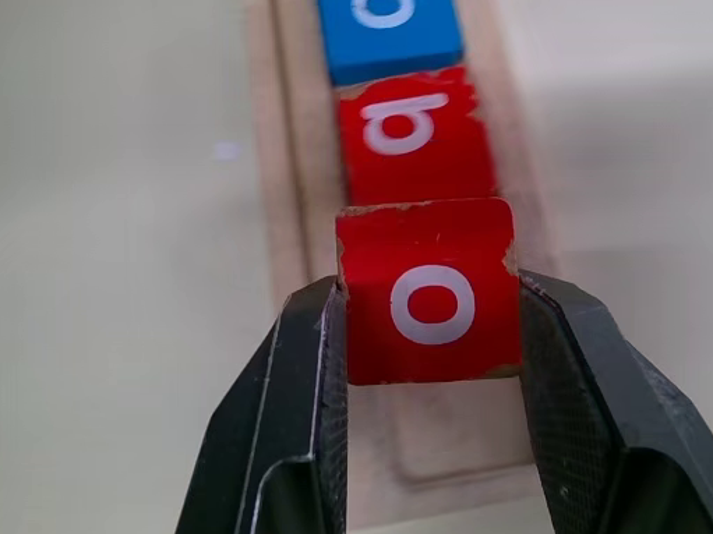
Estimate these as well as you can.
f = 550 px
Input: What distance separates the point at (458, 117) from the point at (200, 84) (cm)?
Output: 6.5 centimetres
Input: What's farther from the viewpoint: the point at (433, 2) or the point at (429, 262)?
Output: the point at (433, 2)
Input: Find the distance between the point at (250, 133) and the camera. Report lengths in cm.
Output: 13.4 centimetres
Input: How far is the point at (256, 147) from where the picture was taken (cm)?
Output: 13.3 centimetres
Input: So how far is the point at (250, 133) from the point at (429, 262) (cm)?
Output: 6.3 centimetres
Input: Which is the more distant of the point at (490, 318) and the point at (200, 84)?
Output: the point at (200, 84)
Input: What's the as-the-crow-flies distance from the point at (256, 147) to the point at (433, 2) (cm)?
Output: 5.4 centimetres
